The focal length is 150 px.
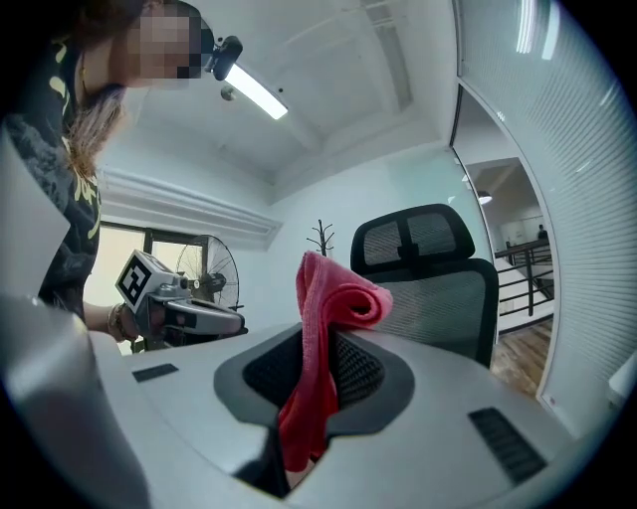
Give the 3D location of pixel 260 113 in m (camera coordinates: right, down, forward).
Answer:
(-0.876, -2.064, 1.735)

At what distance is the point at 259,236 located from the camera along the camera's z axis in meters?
2.892

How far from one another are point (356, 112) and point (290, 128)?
1.153 metres

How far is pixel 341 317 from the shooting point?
10.2 cm

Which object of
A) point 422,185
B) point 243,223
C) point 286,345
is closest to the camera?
point 286,345

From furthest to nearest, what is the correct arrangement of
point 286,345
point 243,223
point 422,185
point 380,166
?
point 243,223 > point 380,166 > point 422,185 > point 286,345

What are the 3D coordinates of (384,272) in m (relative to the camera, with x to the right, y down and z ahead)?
(0.232, 0.080, 0.499)

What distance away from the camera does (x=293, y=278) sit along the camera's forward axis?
2.457m

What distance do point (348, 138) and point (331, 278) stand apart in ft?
9.389

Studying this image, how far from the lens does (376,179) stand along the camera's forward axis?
6.008 feet

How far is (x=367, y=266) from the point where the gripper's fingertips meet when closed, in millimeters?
405

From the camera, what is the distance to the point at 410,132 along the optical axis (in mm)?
1623

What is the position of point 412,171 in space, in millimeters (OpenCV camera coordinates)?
(1172, -977, 1572)

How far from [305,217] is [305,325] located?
2.419m

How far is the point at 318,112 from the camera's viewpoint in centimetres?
193.2

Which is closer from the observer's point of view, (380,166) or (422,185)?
(422,185)

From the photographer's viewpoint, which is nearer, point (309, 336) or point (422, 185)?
point (309, 336)

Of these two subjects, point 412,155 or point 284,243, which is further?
point 284,243

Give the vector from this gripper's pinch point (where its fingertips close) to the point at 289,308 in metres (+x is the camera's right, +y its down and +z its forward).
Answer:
(-0.488, 0.949, 2.341)

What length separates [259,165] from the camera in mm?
2783

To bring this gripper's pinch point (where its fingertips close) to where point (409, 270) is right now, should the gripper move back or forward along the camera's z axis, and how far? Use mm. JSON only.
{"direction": "forward", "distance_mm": 344}

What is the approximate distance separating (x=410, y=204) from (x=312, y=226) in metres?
1.415

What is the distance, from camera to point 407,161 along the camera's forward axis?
5.303 ft

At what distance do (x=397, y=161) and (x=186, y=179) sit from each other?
9.887 ft

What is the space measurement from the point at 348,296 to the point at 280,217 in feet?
9.350

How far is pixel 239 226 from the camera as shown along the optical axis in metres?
2.475

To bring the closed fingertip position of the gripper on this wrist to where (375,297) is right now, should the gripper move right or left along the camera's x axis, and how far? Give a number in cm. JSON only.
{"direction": "right", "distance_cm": 4.9}
